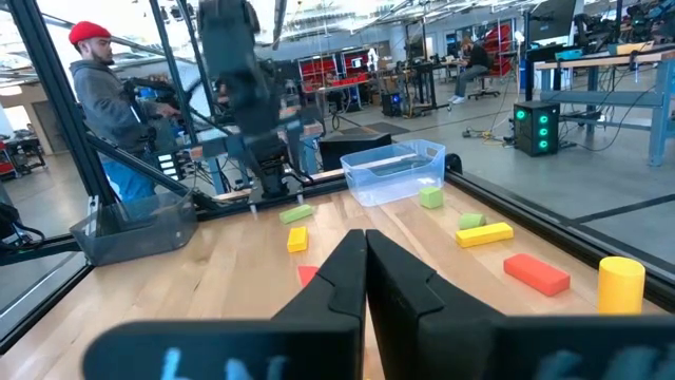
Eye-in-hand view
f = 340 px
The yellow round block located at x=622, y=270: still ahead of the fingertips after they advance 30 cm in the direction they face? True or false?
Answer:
false
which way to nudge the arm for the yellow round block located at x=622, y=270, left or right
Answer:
right
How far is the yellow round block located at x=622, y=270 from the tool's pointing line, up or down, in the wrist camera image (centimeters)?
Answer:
10.5 down
